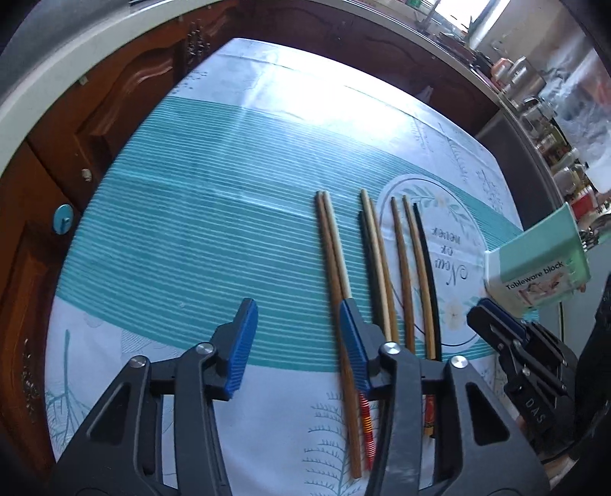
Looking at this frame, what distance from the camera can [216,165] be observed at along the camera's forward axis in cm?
18.0

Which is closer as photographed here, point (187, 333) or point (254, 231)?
point (187, 333)

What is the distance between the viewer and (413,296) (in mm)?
183

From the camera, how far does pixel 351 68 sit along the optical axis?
34.7 centimetres

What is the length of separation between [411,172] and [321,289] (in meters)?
0.187

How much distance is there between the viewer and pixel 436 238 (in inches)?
8.62

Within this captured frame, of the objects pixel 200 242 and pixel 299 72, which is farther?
pixel 299 72

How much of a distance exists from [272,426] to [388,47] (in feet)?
3.295

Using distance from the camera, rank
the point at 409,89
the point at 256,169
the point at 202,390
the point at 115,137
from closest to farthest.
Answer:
the point at 202,390
the point at 256,169
the point at 115,137
the point at 409,89

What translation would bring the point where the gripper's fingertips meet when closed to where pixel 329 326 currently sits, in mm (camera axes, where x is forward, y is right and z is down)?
(23, 21, 25)

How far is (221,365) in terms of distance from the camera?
2.76 inches

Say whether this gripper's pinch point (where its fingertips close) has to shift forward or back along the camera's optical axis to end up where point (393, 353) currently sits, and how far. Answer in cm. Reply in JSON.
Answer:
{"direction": "back", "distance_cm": 5.7}

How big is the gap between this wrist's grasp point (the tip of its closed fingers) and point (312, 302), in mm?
29

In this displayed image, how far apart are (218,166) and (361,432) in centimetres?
23.6

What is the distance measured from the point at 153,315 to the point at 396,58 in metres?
0.992

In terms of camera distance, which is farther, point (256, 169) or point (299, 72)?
point (299, 72)

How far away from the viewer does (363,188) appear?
214 millimetres

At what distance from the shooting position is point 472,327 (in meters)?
0.136

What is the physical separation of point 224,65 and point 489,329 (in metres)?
0.416

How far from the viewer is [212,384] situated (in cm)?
6.3

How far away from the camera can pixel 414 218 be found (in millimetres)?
217

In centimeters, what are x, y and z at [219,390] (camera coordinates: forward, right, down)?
(6.3, -2.6, 5.0)

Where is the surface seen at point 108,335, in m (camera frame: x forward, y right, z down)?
(0.107, -0.125, 0.063)

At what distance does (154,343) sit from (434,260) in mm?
246

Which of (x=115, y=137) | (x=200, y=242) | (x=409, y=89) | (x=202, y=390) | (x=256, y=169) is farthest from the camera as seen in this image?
(x=409, y=89)

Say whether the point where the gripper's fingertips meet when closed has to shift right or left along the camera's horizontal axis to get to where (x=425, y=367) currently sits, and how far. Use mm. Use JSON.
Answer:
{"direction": "right", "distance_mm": 48}

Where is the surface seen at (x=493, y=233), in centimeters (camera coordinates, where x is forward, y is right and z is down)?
(27.0, 29.8, -1.0)
